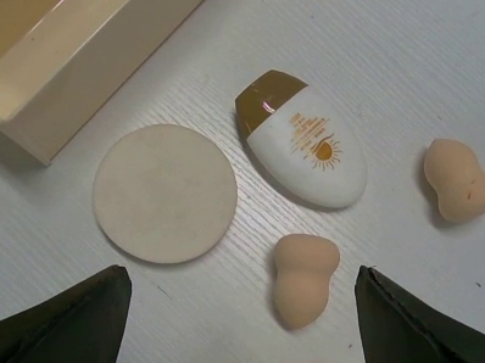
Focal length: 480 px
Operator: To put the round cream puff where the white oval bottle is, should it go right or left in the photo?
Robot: right
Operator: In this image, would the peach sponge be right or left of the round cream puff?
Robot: right
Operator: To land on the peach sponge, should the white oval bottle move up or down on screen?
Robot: down
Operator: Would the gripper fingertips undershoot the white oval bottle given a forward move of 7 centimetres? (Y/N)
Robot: Y
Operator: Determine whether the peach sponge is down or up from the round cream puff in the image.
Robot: down
